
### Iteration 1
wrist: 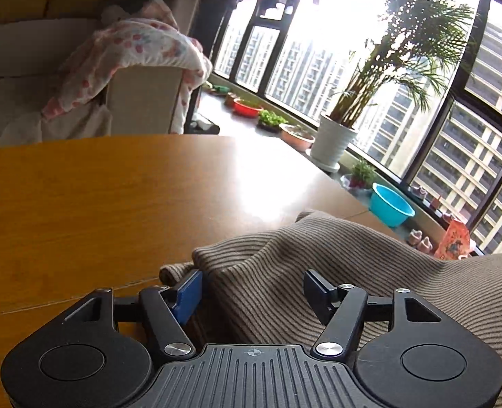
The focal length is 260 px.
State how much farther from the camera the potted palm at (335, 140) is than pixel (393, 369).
5.9 feet.
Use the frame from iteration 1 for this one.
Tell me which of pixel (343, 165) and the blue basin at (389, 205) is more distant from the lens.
Pixel (343, 165).

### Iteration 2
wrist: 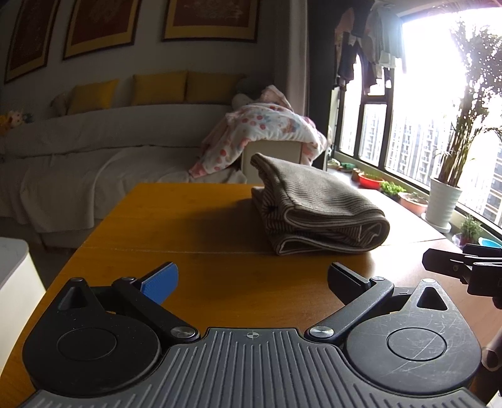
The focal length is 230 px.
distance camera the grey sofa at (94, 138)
4.2 feet.
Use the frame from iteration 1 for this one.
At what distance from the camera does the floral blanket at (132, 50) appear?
1.7 feet.
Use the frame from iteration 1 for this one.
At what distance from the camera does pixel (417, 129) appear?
5.5 feet.
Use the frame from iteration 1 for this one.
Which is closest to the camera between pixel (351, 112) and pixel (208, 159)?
Pixel (208, 159).
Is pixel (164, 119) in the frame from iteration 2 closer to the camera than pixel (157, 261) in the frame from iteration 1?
No.
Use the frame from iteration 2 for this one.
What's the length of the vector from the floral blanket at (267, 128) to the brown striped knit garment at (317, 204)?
2.0 feet.
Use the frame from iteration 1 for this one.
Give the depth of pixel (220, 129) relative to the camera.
6.9 feet.
